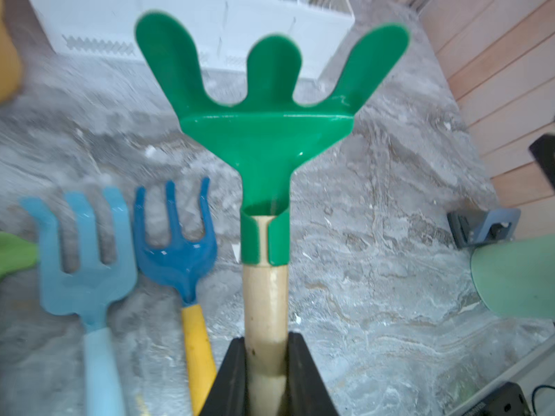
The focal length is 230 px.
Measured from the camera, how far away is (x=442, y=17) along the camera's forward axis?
1.833 ft

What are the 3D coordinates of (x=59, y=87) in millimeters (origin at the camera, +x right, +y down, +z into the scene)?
(-210, -108, 216)

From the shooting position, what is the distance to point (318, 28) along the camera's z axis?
285 mm

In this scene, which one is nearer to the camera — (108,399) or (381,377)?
(108,399)

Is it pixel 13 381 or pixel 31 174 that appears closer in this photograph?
pixel 13 381

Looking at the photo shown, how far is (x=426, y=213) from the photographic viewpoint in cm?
37.5

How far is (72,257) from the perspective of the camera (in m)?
0.183

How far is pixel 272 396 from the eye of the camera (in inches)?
2.88

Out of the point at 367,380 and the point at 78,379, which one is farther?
the point at 367,380

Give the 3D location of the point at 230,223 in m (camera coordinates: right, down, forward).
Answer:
(-0.051, 0.016, 0.245)

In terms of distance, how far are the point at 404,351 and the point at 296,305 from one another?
152 millimetres

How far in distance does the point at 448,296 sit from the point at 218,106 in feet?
1.308

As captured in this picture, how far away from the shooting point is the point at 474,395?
30.6cm

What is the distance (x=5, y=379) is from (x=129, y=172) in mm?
165

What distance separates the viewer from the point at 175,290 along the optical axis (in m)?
0.207

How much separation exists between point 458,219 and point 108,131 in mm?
488

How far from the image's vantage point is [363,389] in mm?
250

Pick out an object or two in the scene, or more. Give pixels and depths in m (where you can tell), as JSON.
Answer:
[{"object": "dark blue fork", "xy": [175, 248], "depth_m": 0.213}, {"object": "green hand rake", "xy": [265, 119]}, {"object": "pale blue fork", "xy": [83, 252], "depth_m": 0.184}]
